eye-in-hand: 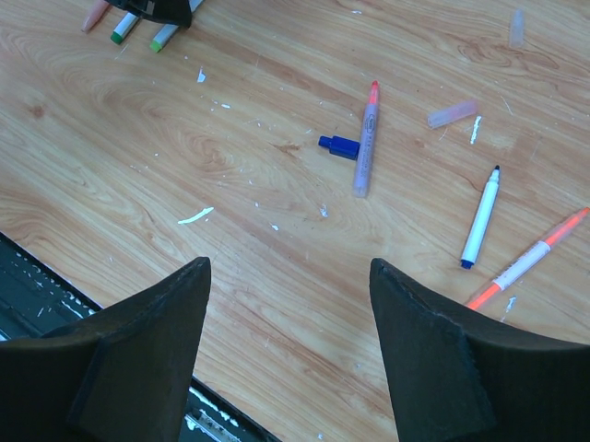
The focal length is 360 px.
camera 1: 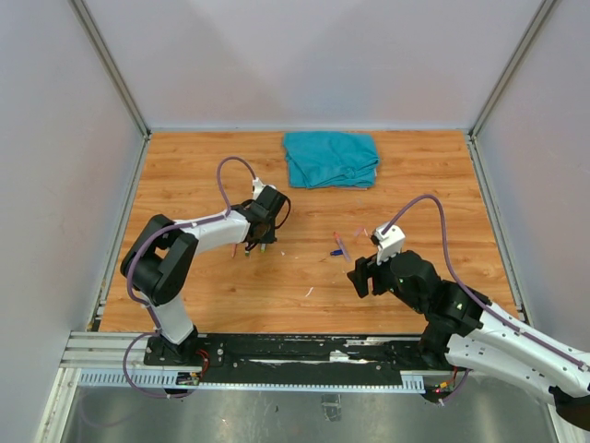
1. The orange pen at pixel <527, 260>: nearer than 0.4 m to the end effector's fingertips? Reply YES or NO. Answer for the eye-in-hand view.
YES.
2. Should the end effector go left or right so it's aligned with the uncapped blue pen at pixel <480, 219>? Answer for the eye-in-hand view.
right
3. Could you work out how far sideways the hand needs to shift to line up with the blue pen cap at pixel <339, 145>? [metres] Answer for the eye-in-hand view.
right: 0.046
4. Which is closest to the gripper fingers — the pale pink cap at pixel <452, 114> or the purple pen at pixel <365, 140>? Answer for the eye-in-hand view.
purple pen
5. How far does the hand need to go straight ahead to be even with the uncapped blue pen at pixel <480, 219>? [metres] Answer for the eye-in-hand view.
0.096
